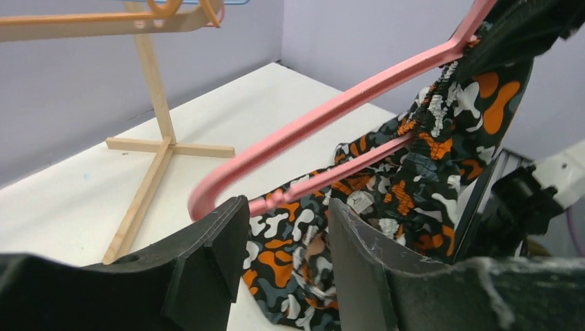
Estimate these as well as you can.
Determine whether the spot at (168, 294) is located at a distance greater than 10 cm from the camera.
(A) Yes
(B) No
(B) No
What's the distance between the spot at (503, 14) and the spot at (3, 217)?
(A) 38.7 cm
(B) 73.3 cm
(B) 73.3 cm
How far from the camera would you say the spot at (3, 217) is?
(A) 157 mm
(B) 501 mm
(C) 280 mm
(B) 501 mm
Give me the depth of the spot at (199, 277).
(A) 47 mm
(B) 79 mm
(B) 79 mm
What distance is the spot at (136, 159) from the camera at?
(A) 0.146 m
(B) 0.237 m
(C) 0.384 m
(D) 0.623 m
(D) 0.623 m
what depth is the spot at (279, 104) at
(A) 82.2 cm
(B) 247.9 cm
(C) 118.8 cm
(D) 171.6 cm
(A) 82.2 cm
